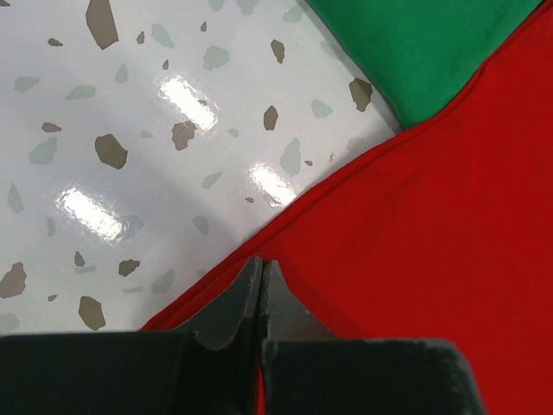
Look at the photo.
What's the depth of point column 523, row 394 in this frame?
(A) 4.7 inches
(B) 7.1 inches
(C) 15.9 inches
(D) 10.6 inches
D
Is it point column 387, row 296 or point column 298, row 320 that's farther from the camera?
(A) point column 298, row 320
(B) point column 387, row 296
B
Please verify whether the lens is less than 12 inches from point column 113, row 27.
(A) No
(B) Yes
B
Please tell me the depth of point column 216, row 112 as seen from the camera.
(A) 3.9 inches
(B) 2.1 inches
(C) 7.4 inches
C
